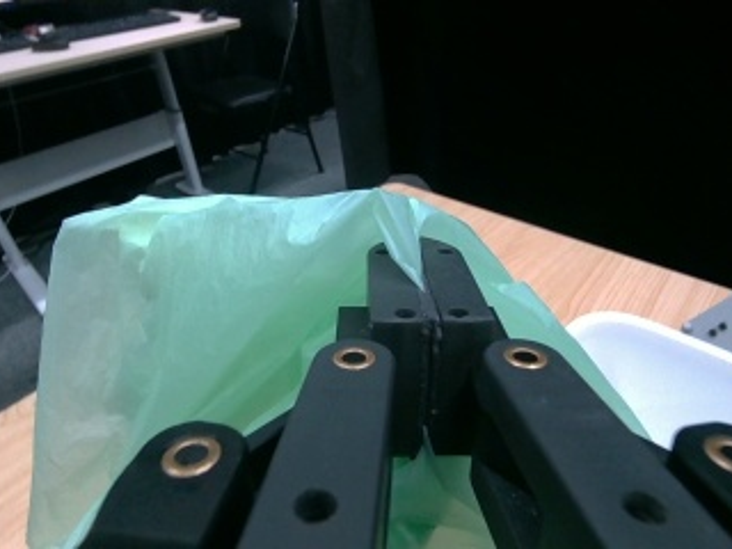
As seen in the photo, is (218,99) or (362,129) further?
(218,99)

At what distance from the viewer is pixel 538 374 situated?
2.79 inches

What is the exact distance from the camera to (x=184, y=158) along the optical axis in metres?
2.124

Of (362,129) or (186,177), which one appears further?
(186,177)

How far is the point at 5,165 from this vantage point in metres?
1.715

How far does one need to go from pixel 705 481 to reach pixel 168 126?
7.463 feet

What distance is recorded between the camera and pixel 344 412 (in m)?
0.062

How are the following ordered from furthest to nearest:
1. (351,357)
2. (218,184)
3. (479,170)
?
(218,184), (479,170), (351,357)

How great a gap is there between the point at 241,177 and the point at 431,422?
2371 mm

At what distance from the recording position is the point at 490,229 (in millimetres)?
675

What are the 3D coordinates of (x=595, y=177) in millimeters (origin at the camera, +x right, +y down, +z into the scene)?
(537, -227, 1151)

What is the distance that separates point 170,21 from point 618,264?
1699 millimetres

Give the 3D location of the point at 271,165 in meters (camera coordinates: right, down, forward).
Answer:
(-0.458, -0.526, 2.410)

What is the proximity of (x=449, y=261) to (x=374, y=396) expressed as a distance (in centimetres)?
4.7

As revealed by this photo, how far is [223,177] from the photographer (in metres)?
2.345

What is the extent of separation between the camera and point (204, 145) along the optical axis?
235.6cm

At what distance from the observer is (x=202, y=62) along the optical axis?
213.4 cm
